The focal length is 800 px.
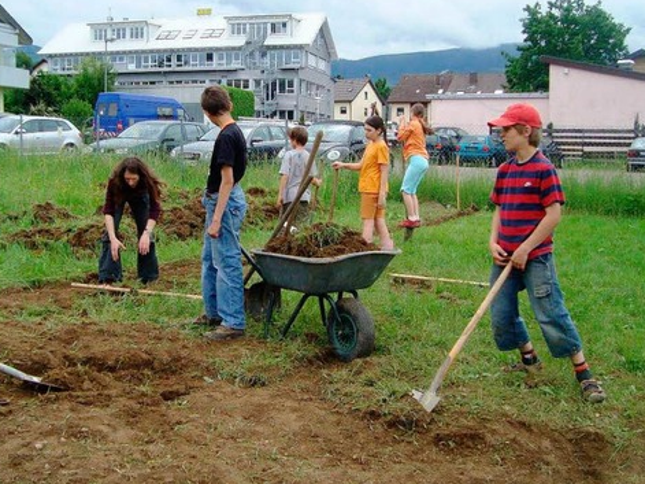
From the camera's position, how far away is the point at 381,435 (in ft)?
14.1

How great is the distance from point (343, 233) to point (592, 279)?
3.73m

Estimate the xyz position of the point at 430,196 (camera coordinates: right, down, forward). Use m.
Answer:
(2.19, -0.92, 16.36)

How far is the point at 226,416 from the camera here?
4404mm

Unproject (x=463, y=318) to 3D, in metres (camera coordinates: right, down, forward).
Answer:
(1.15, 0.63, 6.64)

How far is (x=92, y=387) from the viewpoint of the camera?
478cm

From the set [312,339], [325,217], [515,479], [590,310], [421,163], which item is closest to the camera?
[515,479]

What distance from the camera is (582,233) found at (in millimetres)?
12087

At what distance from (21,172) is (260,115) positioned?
54.2 meters

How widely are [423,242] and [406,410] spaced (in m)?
6.60

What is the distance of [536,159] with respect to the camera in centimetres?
497

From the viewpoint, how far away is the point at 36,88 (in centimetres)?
4770

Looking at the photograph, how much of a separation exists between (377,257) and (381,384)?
0.94 meters

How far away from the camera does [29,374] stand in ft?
16.1

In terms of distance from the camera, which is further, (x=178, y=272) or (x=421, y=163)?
(x=421, y=163)

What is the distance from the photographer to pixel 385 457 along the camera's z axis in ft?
13.2

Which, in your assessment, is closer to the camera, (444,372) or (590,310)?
(444,372)

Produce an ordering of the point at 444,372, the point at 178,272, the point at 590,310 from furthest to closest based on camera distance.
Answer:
1. the point at 178,272
2. the point at 590,310
3. the point at 444,372

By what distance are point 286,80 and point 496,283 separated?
64629 mm

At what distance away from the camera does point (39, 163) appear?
15.0 m

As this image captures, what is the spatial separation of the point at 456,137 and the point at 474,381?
22.1 m

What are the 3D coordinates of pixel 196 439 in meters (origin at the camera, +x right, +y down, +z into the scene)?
(-0.64, 1.00, 4.05)

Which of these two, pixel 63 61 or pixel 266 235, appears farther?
pixel 63 61
